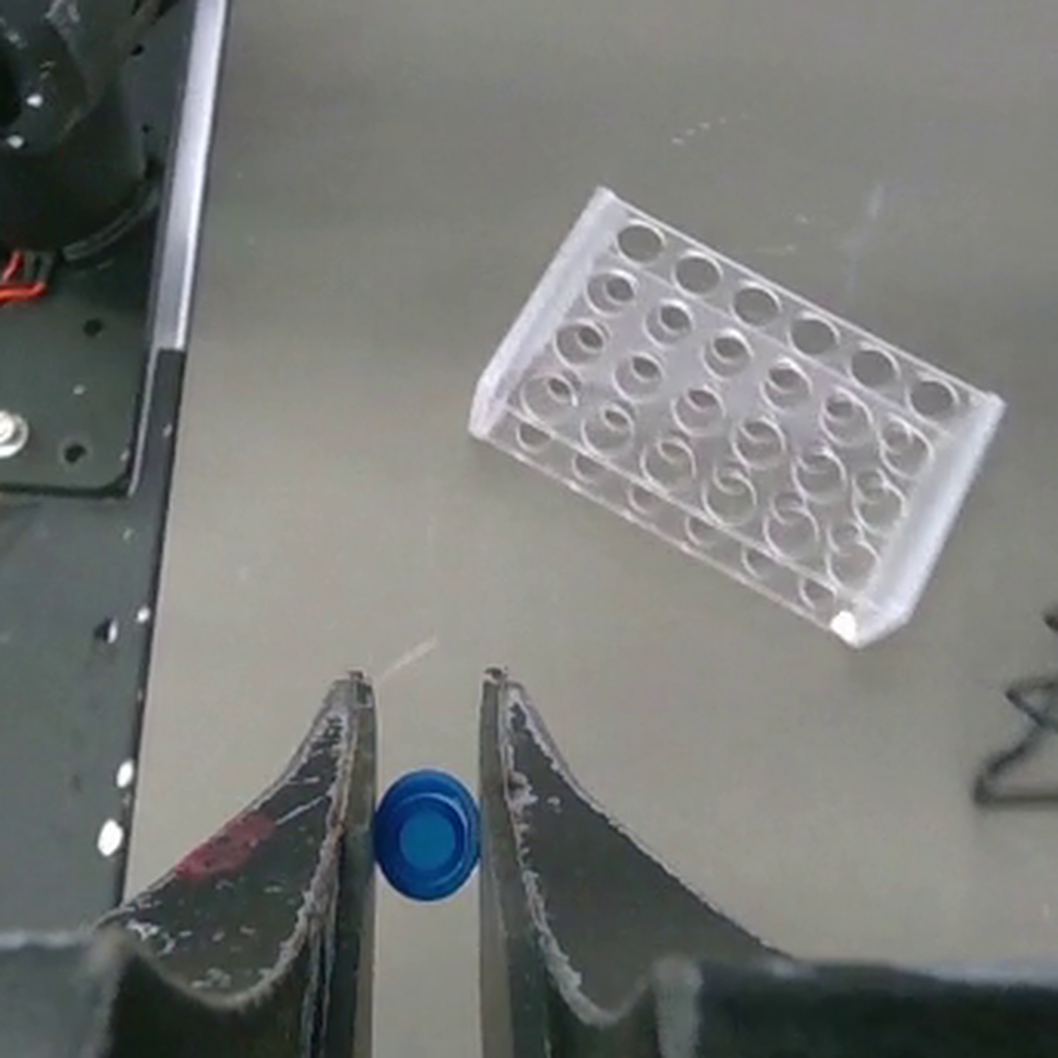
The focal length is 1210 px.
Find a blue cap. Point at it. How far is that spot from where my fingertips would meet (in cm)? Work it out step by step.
Where the fingertips would meet: pixel (440, 715), depth ≈ 14.9 cm
Blue cap: pixel (425, 819), depth ≈ 12.8 cm
Ahead = object depth - fingertip depth = 12.8 - 14.9 = -2.1 cm
Right of the fingertips ≈ -0.1 cm
Down from the fingertips ≈ 0.8 cm
Distance = sqrt(ahead^2 + right^2 + down^2) = sqrt((-2.1)^2 + (-0.1)^2 + 0.8^2) = 2.2 cm
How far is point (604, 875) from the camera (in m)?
0.09
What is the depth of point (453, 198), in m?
0.39
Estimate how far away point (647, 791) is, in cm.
33.6
